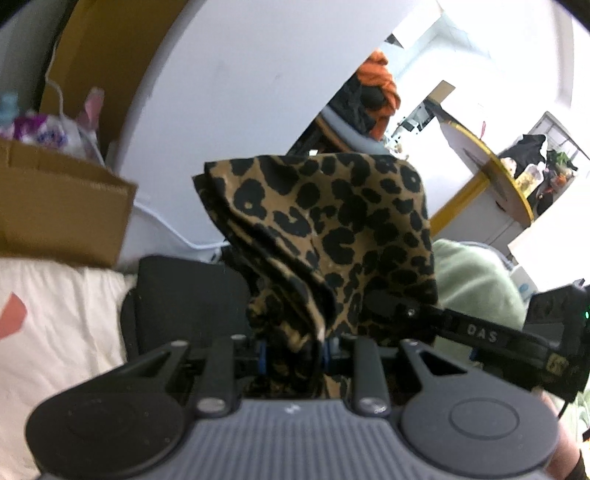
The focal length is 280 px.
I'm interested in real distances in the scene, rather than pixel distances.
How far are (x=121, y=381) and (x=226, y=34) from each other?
0.339 metres

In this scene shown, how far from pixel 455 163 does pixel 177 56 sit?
8.545ft

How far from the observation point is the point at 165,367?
0.074 meters

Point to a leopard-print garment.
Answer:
(332, 229)

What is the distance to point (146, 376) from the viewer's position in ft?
0.242

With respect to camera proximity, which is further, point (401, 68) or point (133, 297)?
point (401, 68)

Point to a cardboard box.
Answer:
[62, 207]

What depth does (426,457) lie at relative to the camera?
0.040 meters

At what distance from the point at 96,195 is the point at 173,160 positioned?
125 millimetres

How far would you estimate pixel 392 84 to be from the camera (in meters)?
0.777

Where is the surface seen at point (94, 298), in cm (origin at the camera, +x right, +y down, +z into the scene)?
(-30.9, 5.5, 33.5)

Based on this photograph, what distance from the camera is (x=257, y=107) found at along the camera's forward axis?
1.083 feet

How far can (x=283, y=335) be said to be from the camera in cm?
11.6

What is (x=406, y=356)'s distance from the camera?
8.4cm

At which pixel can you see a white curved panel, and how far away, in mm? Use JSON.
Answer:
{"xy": [228, 92], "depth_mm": 295}

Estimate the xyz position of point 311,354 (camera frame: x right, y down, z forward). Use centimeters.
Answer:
(0.7, 3.9, 11.1)

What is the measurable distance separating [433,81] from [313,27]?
10.146 ft

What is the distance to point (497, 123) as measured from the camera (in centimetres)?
179.5

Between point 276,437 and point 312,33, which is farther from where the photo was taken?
point 312,33

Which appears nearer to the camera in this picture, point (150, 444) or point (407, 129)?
point (150, 444)
